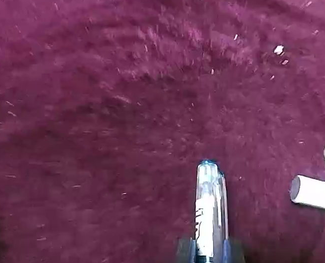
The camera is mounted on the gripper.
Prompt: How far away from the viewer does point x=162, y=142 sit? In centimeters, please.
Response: 16.3cm.

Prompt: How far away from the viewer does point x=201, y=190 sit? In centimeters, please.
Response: 13.6cm.

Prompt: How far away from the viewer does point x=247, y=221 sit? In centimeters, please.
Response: 14.4cm.

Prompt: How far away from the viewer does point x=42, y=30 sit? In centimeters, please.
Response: 20.0cm.

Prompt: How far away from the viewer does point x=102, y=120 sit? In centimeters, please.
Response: 16.6cm.

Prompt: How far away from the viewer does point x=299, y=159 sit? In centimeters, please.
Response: 16.6cm.

